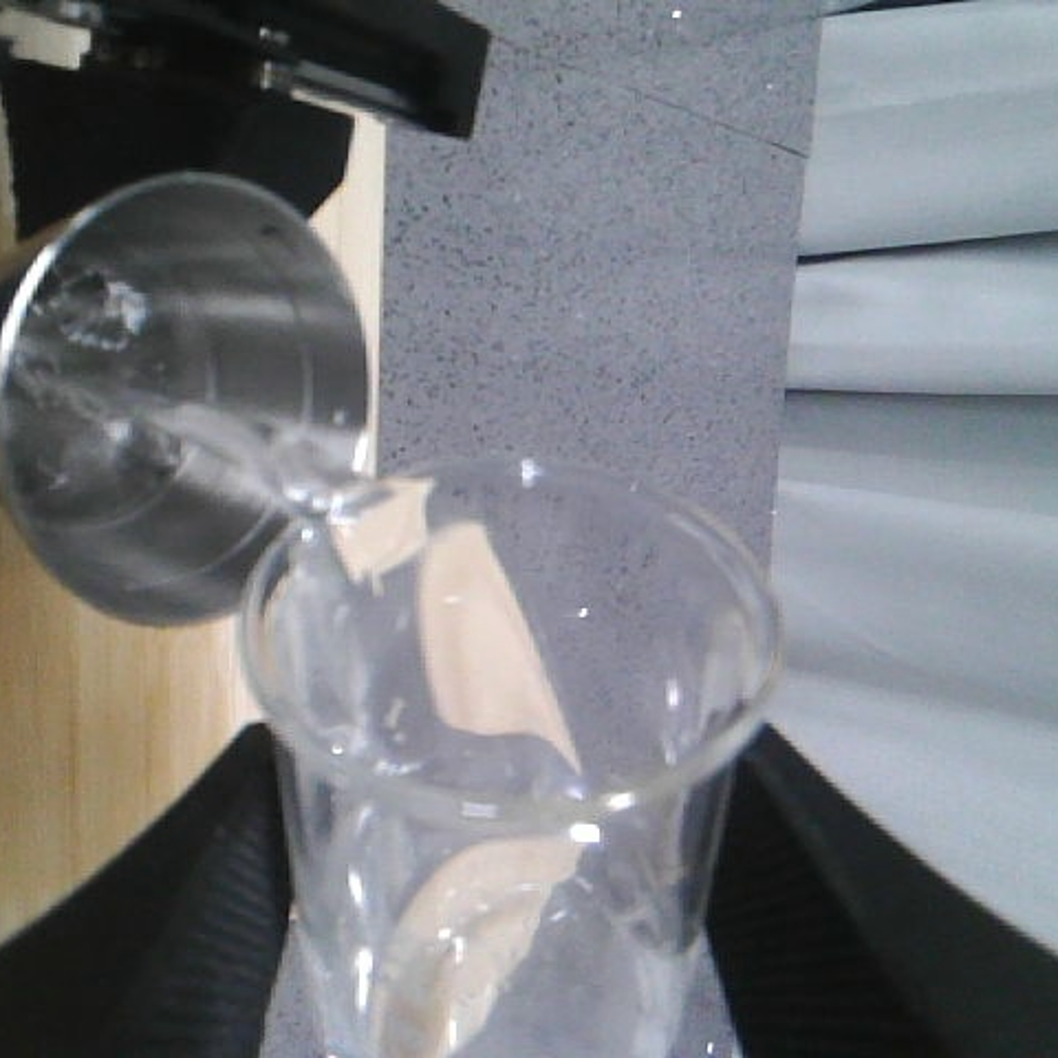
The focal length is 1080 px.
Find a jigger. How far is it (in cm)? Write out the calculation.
Pixel: (115, 380)
Edge pixels: (13, 517), (338, 270)
Apparent size = sqrt((338 - 13)^2 + (517 - 270)^2) = 408 px
Actual size ≈ 4.4 cm
Distance = focal length * actual size / apparent size = 1080 * 4.4 / 408 = 11.6 cm
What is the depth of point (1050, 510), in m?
0.498
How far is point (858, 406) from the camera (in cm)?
56.8
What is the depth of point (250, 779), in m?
0.098
